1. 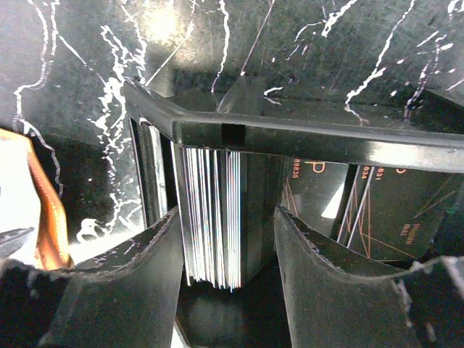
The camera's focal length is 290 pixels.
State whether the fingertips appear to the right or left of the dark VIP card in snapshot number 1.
Left
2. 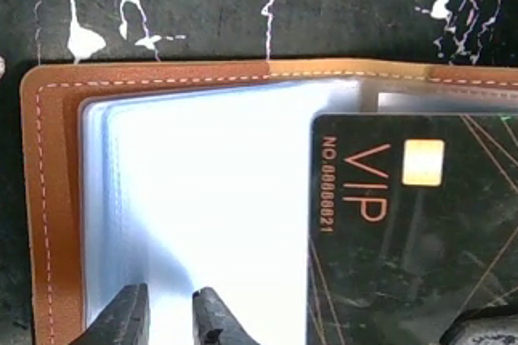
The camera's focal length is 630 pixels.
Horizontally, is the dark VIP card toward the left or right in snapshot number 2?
Right
